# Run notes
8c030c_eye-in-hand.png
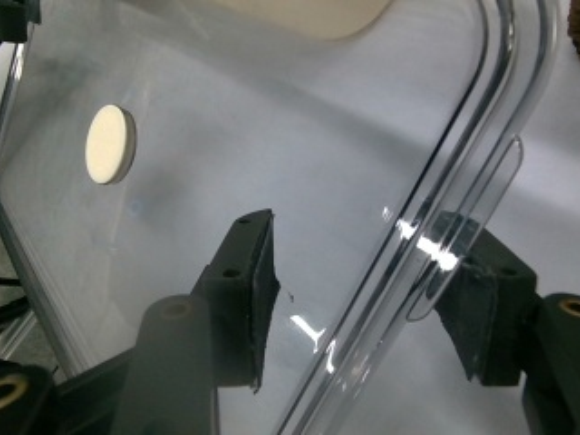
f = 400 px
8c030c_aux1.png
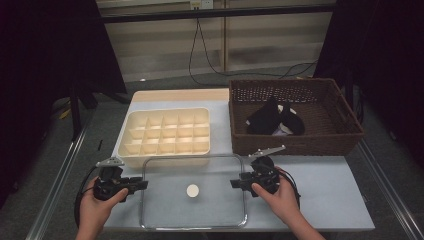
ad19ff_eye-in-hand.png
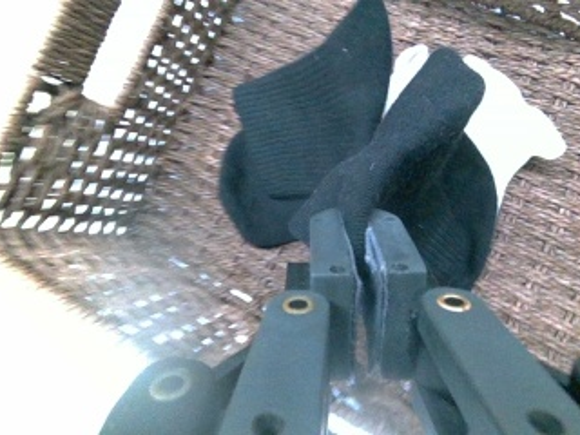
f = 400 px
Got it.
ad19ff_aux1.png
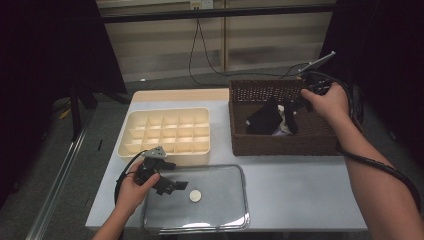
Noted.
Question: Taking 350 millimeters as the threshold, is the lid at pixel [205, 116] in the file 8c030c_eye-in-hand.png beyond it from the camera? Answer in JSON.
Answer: {"value": false}

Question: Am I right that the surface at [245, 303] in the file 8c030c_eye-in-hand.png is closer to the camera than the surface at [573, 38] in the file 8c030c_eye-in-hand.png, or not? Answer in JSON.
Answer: {"value": true}

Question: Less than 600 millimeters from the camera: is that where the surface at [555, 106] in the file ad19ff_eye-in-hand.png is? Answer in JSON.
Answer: {"value": true}

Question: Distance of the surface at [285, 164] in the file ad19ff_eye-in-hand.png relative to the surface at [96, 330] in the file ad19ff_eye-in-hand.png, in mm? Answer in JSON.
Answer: {"value_mm": 136}

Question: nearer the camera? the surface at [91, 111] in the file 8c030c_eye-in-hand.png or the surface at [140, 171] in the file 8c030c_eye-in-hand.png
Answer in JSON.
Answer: {"value": "surface at [140, 171] in the file 8c030c_eye-in-hand.png"}

